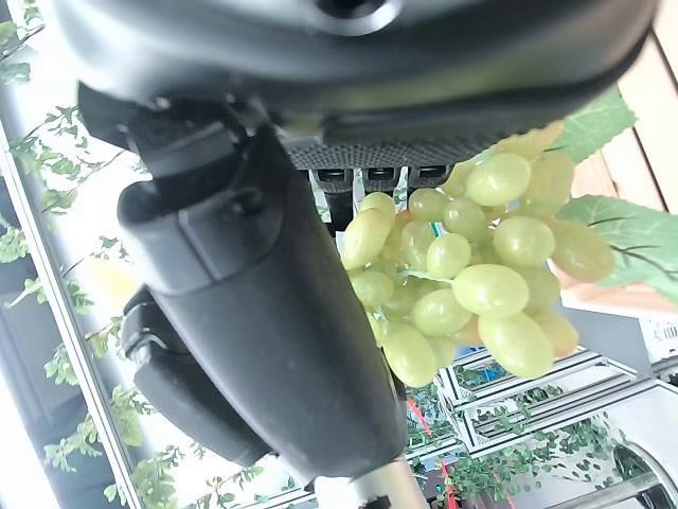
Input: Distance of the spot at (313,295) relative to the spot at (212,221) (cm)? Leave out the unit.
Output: 2.3
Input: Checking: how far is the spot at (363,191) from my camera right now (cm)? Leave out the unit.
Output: 14.3
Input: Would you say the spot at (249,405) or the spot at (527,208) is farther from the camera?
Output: spot at (527,208)
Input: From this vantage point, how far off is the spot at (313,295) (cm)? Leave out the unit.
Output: 6.2
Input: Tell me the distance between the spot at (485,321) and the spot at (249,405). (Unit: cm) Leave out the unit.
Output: 8.6
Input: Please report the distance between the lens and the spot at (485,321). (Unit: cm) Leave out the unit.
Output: 11.5
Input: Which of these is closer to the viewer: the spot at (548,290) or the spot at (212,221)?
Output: spot at (212,221)
